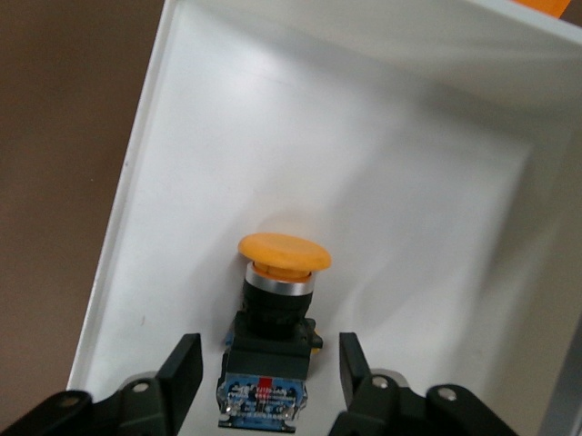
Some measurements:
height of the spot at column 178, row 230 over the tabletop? 8.5 in
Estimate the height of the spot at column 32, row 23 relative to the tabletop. 0.0 in
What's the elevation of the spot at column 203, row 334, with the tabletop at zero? 8.5 in
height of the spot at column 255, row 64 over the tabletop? 8.4 in
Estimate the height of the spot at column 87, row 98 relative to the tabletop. 0.0 in
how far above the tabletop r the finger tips 8.7 in
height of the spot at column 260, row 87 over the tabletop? 8.4 in
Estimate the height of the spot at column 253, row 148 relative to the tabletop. 8.5 in
